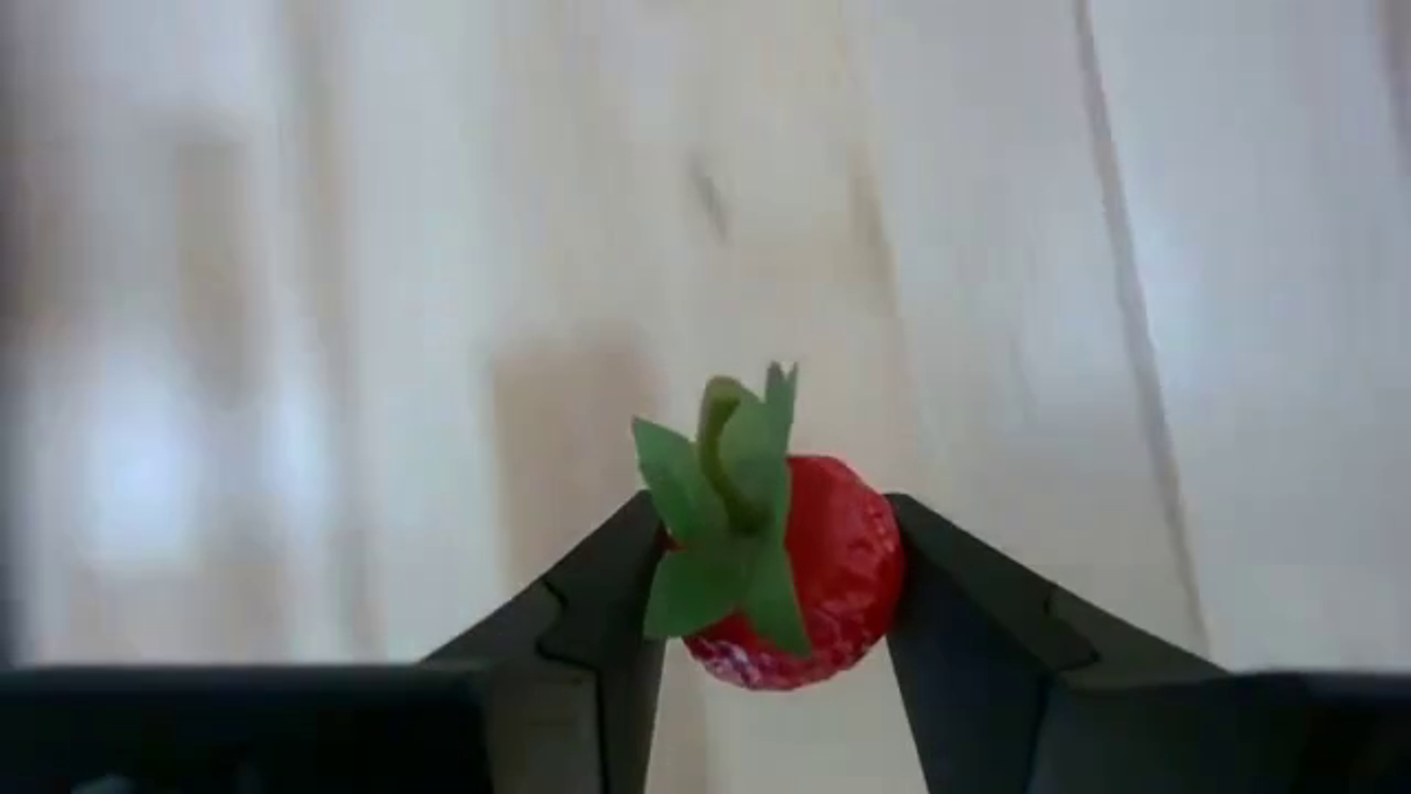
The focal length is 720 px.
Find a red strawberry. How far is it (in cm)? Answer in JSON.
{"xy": [777, 585], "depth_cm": 8.0}
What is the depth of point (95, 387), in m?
0.18
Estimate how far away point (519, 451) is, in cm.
15.1
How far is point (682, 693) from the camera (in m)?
0.14
